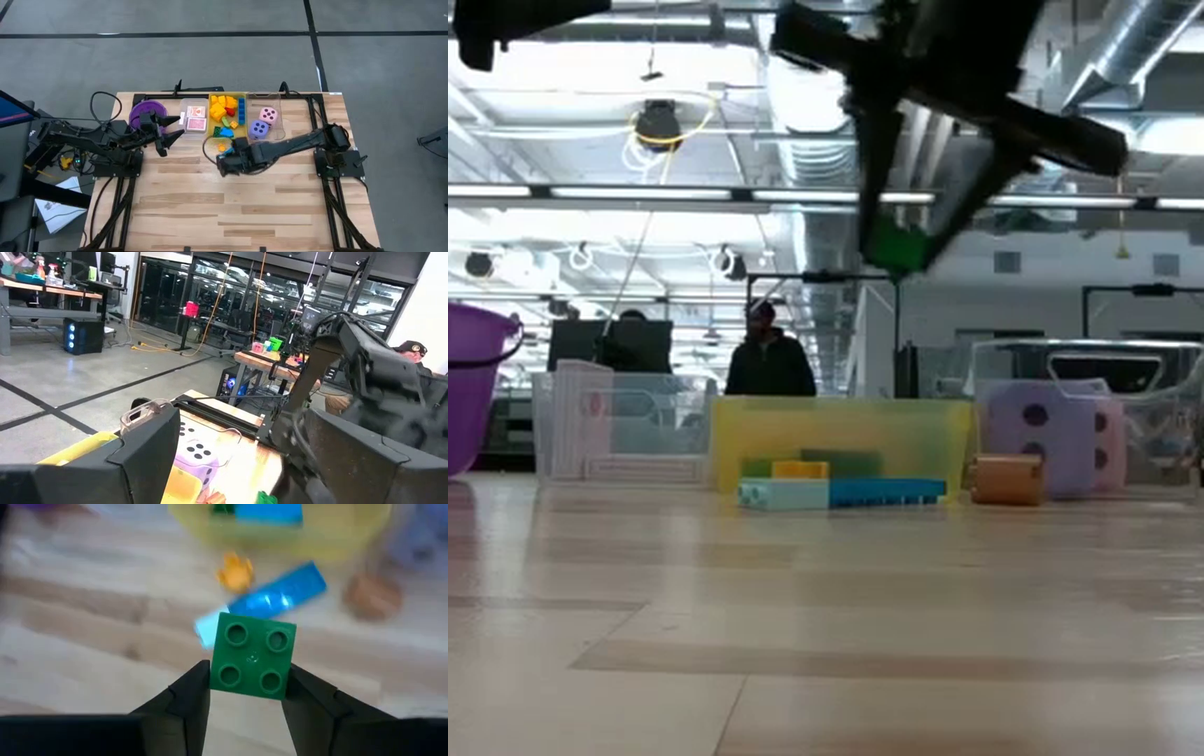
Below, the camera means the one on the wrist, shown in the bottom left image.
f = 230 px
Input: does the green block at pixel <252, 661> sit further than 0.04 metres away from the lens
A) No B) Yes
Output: B) Yes
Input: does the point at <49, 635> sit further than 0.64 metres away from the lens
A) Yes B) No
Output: B) No
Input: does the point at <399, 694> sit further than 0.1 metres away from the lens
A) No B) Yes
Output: B) Yes
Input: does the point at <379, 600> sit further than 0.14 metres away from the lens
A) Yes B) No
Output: A) Yes
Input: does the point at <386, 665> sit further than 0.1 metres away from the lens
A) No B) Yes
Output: B) Yes
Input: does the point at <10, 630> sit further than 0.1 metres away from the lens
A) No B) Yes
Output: B) Yes
